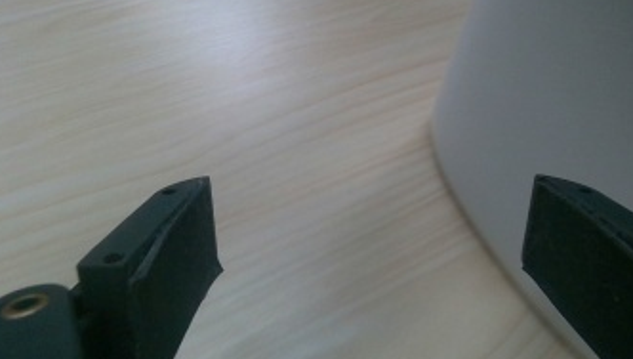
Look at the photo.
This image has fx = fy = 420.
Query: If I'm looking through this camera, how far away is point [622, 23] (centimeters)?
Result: 11 cm from the camera.
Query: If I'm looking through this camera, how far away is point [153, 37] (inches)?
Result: 10 in.
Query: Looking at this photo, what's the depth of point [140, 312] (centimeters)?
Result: Point [140, 312] sits about 7 cm away.
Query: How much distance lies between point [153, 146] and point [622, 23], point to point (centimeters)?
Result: Just about 19 cm.
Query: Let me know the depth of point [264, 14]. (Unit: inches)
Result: 11 in or so.
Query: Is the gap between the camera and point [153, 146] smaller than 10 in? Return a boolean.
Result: True
